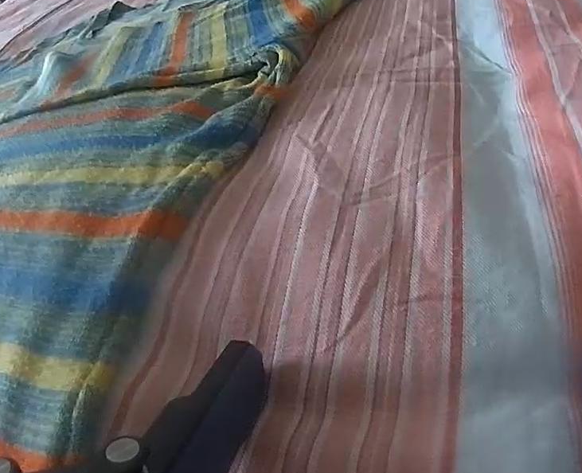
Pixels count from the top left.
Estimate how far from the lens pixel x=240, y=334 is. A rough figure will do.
12 centimetres
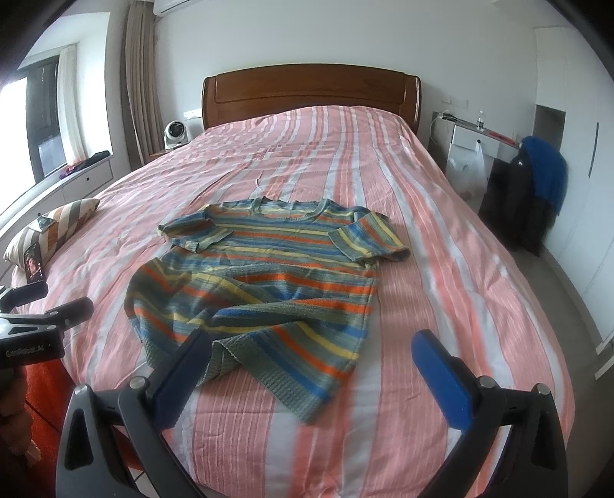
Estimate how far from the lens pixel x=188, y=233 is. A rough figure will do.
43 centimetres
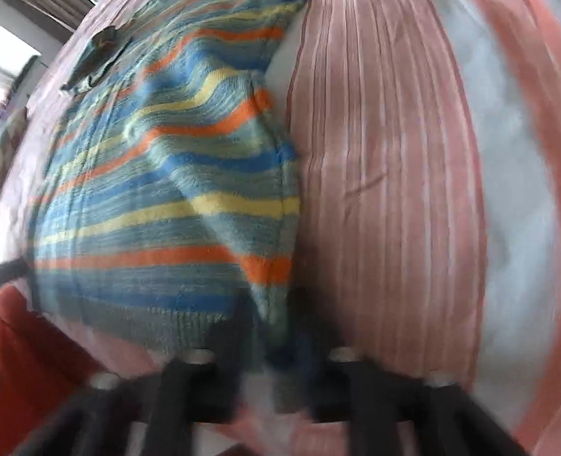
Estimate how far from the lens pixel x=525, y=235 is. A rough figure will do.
9 centimetres
